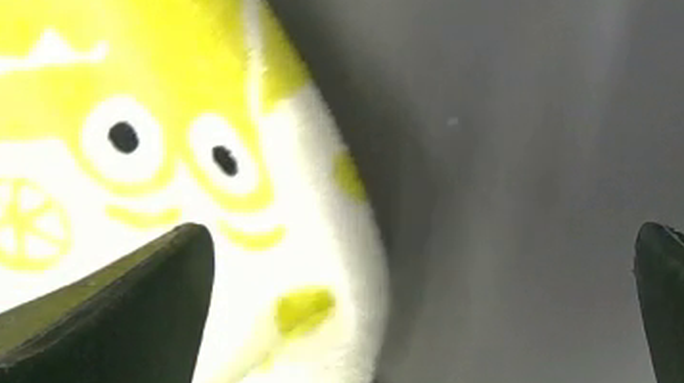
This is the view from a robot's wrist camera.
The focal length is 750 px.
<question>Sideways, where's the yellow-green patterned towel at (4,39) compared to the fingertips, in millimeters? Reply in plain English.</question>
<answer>In the left-right direction, the yellow-green patterned towel at (4,39) is displaced from the claw by 118mm left.</answer>
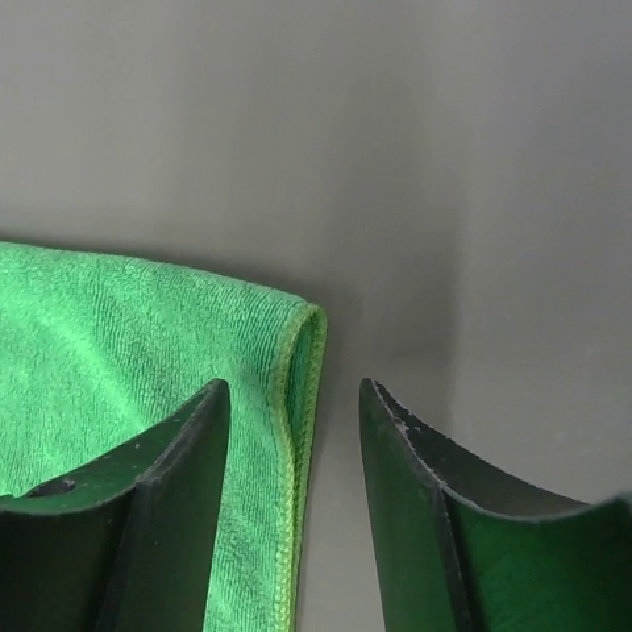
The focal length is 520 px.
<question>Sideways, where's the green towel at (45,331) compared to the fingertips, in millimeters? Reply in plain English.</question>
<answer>In the left-right direction, the green towel at (45,331) is displaced from the claw by 92mm left.</answer>
